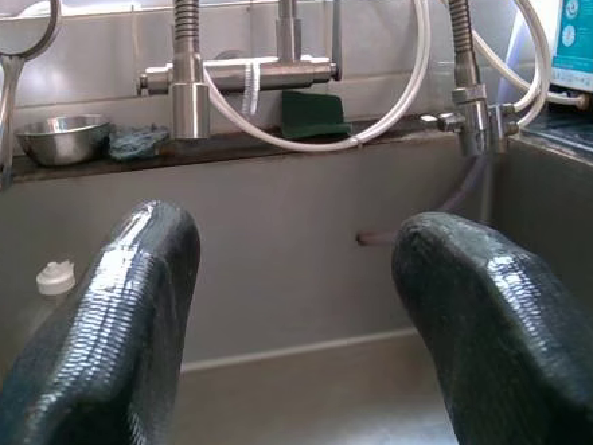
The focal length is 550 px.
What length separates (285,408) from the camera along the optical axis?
20.33 inches

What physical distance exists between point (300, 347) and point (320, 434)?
112 millimetres

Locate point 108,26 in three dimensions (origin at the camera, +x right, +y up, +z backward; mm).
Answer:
(-176, 184, -485)

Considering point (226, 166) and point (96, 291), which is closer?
point (96, 291)

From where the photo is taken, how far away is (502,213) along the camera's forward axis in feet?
1.783

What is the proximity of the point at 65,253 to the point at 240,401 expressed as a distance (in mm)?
216

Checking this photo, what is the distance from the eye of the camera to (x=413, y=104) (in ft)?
1.834

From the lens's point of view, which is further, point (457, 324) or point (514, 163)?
point (514, 163)

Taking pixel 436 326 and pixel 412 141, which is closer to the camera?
pixel 436 326

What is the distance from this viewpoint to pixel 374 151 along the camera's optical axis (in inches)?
20.56

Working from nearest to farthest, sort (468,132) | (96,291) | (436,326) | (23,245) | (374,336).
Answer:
1. (96,291)
2. (436,326)
3. (468,132)
4. (23,245)
5. (374,336)

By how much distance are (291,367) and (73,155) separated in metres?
0.301

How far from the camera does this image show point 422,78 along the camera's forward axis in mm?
546

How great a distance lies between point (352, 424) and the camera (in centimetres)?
49.9

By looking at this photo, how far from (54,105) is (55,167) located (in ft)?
0.215

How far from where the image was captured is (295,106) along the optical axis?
53.3 centimetres

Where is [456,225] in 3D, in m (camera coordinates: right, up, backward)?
(0.026, 0.000, -0.090)

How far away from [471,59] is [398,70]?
0.165 m

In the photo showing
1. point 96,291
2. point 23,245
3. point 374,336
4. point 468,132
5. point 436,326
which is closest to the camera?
point 96,291

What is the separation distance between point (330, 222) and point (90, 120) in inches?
9.91

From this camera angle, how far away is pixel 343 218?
1.775 ft

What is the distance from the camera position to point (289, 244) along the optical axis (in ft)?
1.764

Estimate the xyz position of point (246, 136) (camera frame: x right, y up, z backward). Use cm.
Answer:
(-4.8, 8.3, -51.1)
